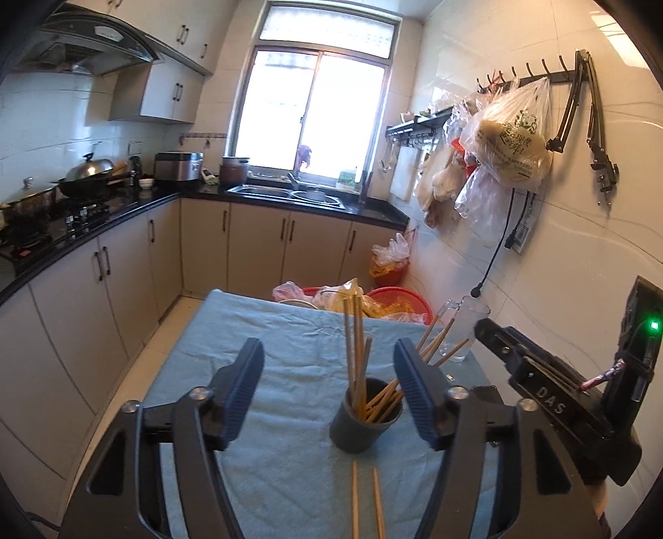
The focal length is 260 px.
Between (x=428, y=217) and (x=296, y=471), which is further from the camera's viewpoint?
(x=428, y=217)

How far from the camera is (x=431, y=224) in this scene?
1.10 m

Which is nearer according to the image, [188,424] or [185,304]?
[188,424]

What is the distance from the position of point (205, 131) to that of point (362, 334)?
2068mm

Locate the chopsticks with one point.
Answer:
[357, 355]

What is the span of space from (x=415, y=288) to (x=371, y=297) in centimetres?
31.4

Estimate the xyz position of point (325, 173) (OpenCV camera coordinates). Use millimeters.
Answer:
(-38, -822, 1941)

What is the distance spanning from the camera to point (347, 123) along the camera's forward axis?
1.77 meters

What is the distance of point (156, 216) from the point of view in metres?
1.11

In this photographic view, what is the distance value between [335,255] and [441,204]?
0.73 meters

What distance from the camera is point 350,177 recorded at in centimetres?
191.0

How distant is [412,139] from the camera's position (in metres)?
1.46

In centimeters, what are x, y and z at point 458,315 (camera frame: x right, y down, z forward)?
(30.1, 9.2, 53.7)

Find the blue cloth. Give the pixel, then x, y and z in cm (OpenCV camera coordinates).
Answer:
(265, 331), at (-13.7, 11.9, 52.7)

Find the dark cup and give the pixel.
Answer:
(365,419)

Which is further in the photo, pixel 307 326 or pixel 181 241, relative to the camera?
pixel 181 241

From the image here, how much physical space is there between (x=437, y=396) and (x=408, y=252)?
1.27m

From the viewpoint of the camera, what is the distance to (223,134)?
1657 millimetres

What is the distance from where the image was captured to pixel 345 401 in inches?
11.72

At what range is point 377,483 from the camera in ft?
0.88
